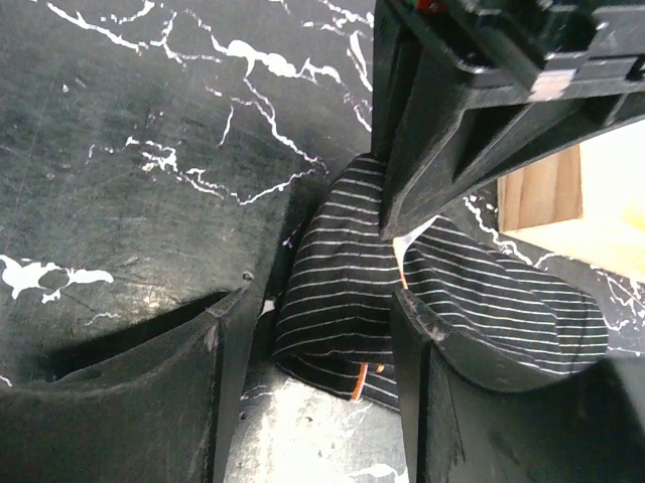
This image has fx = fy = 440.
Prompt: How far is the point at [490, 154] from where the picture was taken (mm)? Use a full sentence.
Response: Seen from the camera, the point at [490, 154] lies at a depth of 140mm.

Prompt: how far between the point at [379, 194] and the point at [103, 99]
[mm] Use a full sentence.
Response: The actual distance between the point at [379, 194] and the point at [103, 99] is close to 97mm.

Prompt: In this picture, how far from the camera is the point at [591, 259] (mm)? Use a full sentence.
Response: Seen from the camera, the point at [591, 259] lies at a depth of 285mm.

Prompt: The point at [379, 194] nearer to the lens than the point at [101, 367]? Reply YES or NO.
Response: NO.

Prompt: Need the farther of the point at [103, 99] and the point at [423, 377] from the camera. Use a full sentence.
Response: Of the point at [103, 99] and the point at [423, 377], the one sitting further away is the point at [103, 99].

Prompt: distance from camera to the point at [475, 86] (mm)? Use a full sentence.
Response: Seen from the camera, the point at [475, 86] lies at a depth of 98mm.

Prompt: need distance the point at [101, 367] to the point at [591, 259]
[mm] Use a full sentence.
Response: The segment joining the point at [101, 367] and the point at [591, 259] has a length of 301mm.

